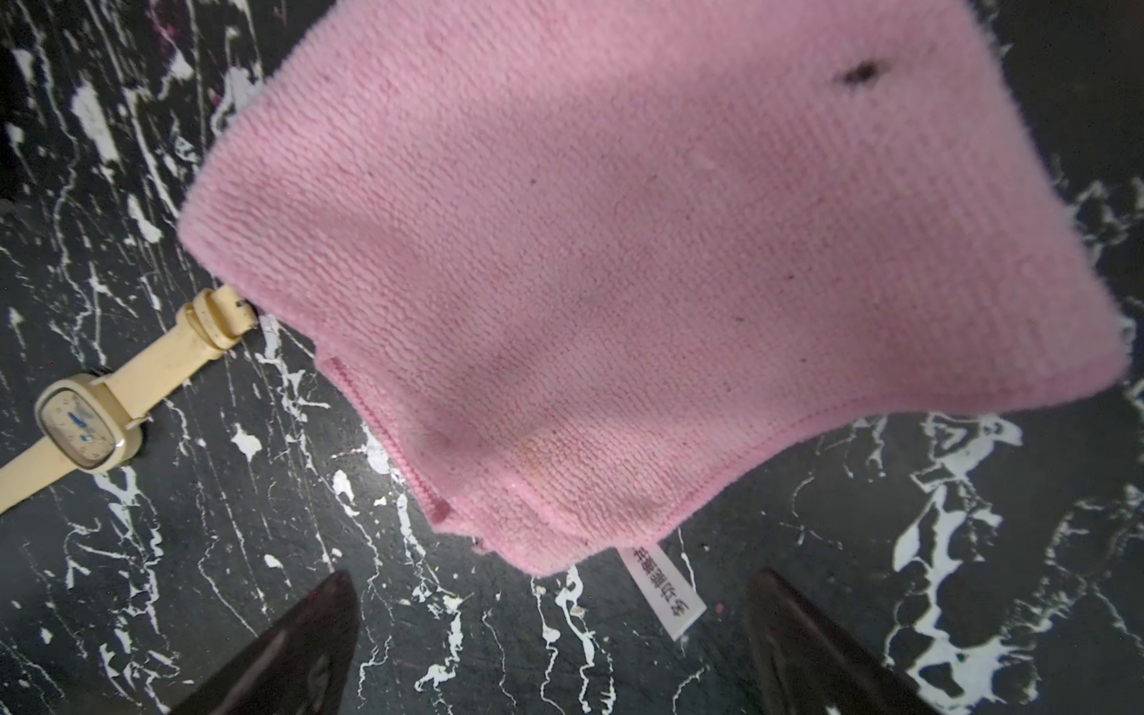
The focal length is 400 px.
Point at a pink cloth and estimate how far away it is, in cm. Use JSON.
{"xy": [619, 247], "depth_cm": 10.1}
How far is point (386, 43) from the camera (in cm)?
8.1
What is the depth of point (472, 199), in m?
0.096
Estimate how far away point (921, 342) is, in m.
0.079
